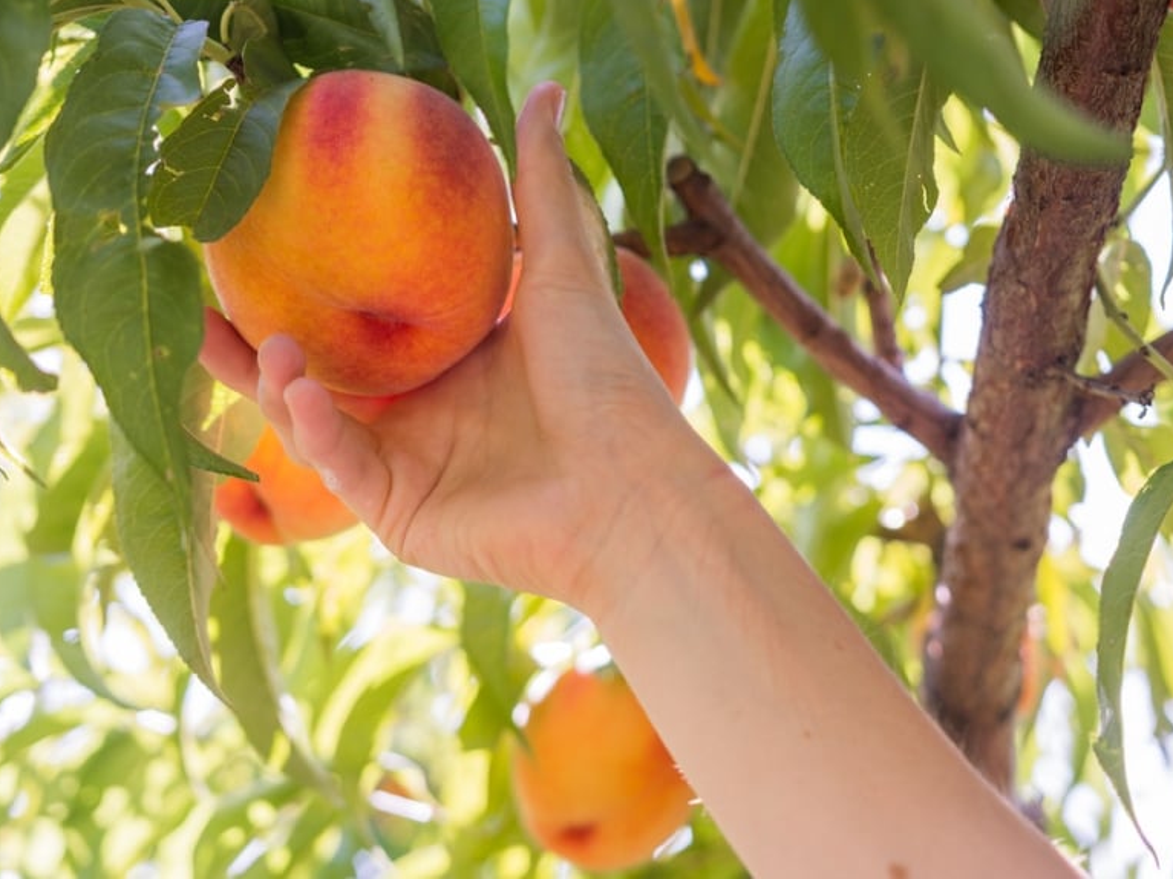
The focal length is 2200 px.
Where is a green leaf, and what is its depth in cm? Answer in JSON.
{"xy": [114, 235], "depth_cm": 49.8}
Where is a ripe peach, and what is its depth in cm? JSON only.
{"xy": [371, 236], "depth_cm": 56.1}
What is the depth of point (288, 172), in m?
0.555
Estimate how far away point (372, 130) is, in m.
0.554
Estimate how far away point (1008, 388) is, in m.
0.670
